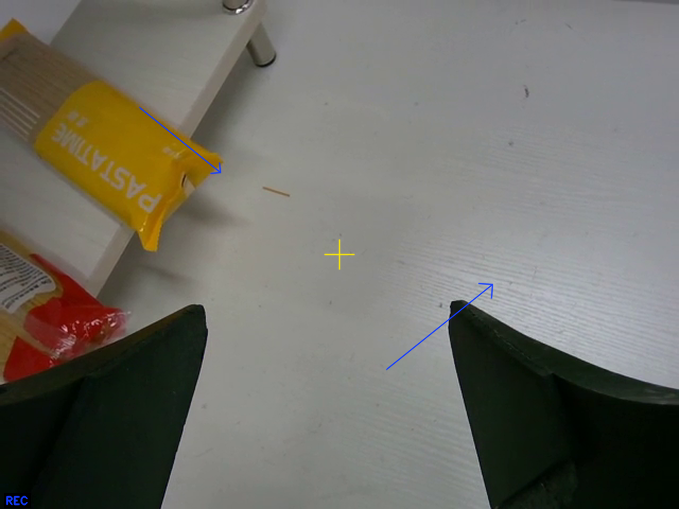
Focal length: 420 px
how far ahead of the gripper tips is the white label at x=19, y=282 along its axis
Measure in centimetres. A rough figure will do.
9 cm

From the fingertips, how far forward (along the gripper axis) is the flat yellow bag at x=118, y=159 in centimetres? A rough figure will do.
17 cm

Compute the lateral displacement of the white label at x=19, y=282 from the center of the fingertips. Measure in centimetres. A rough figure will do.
22 cm to the left

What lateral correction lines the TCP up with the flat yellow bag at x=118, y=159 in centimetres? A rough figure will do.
16 cm to the left

